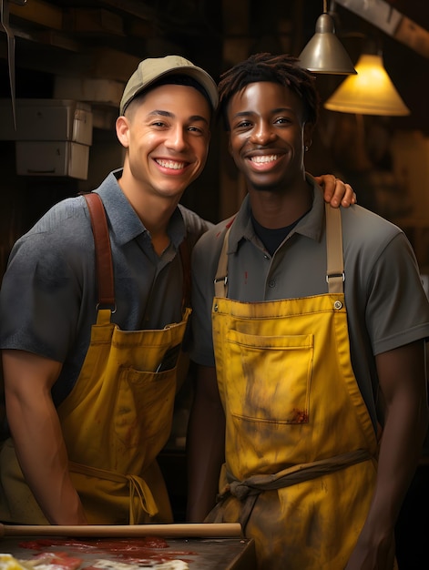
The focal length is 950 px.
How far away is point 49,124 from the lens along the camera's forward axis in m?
3.62

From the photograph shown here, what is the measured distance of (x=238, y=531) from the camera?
8.47 feet

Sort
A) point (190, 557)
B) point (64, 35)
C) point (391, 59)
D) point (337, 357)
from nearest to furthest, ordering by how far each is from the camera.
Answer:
point (190, 557), point (337, 357), point (64, 35), point (391, 59)

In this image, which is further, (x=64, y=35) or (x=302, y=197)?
(x=64, y=35)

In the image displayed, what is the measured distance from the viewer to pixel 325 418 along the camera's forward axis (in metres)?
2.86

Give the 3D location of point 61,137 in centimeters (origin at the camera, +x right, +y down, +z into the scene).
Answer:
(-59, -57, 364)

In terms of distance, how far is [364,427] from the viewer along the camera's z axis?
114 inches

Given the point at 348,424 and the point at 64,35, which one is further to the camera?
the point at 64,35

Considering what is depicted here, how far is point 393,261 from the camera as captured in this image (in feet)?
9.29

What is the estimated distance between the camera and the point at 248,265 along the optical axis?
308 cm

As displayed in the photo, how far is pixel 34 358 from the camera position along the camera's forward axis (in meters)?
2.82

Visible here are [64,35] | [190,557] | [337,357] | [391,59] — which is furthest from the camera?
[391,59]

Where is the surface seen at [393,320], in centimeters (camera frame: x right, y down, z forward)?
(53, 11, 281)

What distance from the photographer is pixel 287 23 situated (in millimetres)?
4793

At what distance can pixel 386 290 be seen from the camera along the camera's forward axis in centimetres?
282

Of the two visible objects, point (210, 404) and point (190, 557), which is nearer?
point (190, 557)

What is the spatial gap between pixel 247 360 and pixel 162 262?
1.42 ft

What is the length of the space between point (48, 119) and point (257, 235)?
1050mm

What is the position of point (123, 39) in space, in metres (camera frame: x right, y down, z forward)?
(-0.40, -1.07, 4.12)

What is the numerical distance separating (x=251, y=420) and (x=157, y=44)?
6.88 feet

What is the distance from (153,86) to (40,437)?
1.15 meters

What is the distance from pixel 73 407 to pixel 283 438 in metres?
0.67

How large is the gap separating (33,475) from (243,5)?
2.79 metres
